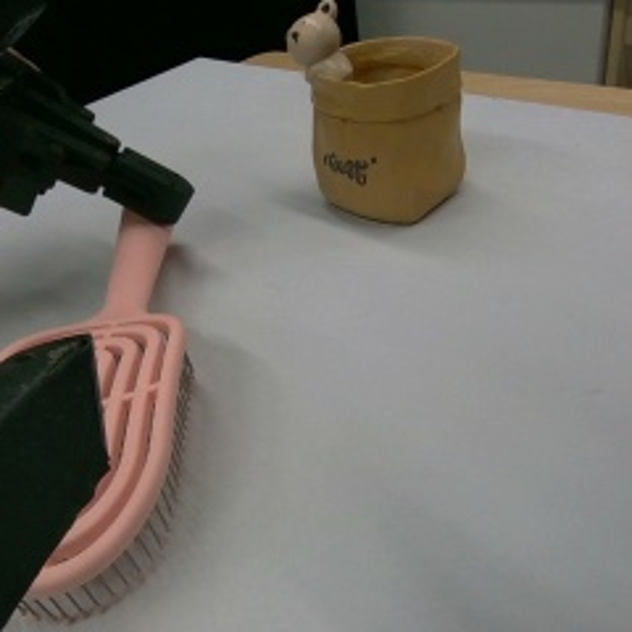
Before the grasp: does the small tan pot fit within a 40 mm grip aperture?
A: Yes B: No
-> B
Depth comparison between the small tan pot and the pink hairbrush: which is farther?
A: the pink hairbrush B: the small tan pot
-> B
